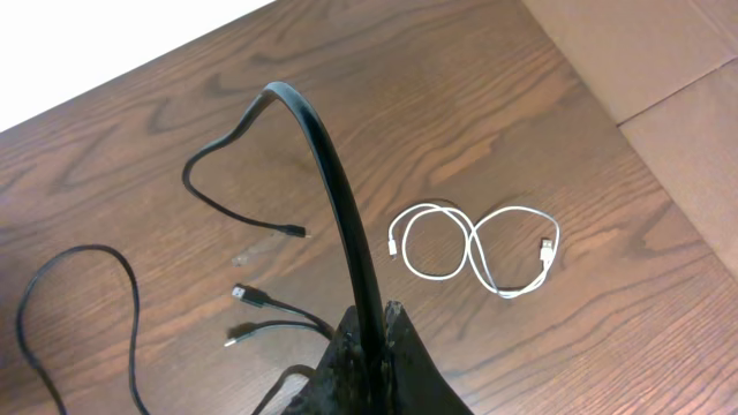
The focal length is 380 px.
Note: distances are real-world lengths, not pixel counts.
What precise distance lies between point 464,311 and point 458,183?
165 mm

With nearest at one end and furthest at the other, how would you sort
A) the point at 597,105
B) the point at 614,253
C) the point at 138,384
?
the point at 138,384
the point at 614,253
the point at 597,105

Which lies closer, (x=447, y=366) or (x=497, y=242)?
(x=447, y=366)

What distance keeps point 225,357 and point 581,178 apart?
514 millimetres

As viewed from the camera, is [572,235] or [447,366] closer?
[447,366]

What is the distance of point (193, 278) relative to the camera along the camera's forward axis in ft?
1.509

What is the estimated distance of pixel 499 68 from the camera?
1.760 ft

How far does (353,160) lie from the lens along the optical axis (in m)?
0.499

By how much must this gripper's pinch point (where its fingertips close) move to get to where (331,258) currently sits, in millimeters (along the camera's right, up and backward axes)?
(-43, -32, -377)

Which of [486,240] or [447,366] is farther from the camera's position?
[486,240]

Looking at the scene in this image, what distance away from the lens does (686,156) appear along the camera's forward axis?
45.9cm

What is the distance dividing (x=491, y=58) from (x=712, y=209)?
34.2cm

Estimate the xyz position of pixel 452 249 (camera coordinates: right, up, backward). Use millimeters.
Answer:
(111, -56, -480)

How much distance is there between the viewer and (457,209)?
0.491 m

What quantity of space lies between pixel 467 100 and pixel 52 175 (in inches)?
22.08

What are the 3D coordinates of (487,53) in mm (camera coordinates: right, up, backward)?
(177, 221, -541)

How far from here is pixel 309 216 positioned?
1.581ft

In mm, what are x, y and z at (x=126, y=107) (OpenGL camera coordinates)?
(-324, 133, -503)

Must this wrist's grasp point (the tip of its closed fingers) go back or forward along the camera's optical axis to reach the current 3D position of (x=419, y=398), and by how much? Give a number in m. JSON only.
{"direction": "back", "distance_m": 0.036}

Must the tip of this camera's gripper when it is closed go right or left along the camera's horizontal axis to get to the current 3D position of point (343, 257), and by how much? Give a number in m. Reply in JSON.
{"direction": "left", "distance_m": 0.028}

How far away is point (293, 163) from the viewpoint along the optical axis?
49.6cm

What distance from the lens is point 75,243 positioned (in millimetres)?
463

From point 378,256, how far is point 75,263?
0.376 m

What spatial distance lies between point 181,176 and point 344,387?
490 millimetres

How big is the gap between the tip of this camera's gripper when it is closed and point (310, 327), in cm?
38.2

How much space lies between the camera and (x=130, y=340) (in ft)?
1.451

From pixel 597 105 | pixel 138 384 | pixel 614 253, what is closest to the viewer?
pixel 138 384
